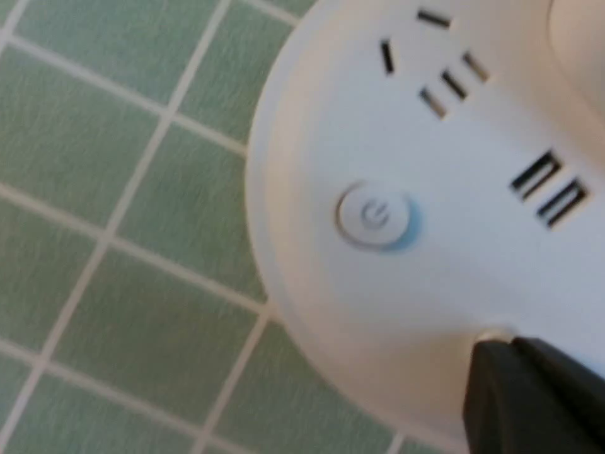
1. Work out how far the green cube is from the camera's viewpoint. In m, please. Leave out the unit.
not visible
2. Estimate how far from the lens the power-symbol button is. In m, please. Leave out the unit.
0.125
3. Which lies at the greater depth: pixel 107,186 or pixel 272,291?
pixel 107,186
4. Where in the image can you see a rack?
no rack in view
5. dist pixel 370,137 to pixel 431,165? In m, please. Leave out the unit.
0.015
